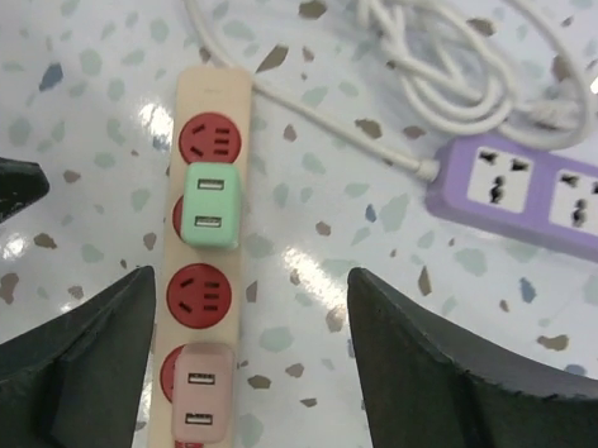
1. Suppose the purple power strip gets carried past the pink plug @ 195,395 to its far side. Would it go right or left across the image? Answer in JSON.
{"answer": "left"}
2. To crop away whatever lies beyond the purple power strip, on the side opposite the pink plug @ 195,395, which edge of the image would you trim, right or left? Answer in JSON.
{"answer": "right"}
